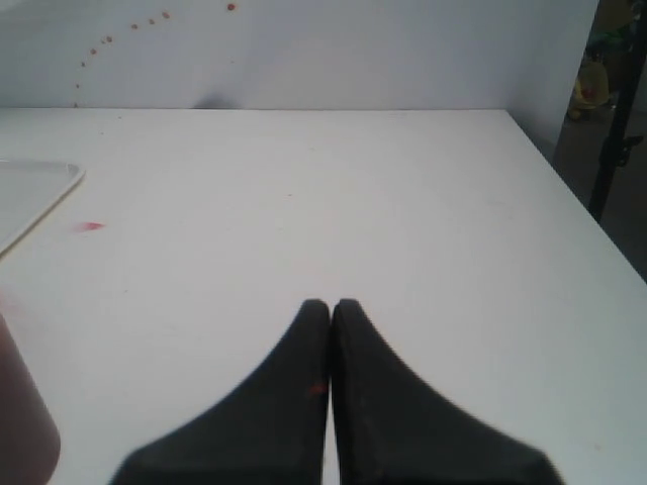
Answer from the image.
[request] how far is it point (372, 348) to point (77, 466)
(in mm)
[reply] approximately 260 millimeters
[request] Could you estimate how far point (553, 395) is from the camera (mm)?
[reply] approximately 320 millimeters
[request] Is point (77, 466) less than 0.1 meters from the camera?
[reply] no
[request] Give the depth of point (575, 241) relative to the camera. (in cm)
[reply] approximately 45.8 centimeters
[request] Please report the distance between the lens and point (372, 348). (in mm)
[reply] approximately 91 millimeters
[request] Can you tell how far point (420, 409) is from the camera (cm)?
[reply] approximately 7.0 centimeters
